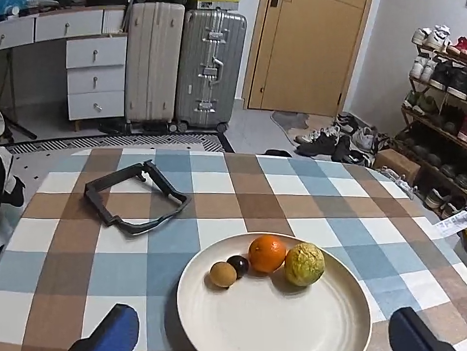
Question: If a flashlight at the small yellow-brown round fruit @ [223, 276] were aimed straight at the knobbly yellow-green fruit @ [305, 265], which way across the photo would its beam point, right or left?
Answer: right

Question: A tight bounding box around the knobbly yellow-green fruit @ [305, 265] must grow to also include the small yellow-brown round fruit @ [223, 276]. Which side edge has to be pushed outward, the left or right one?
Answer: left

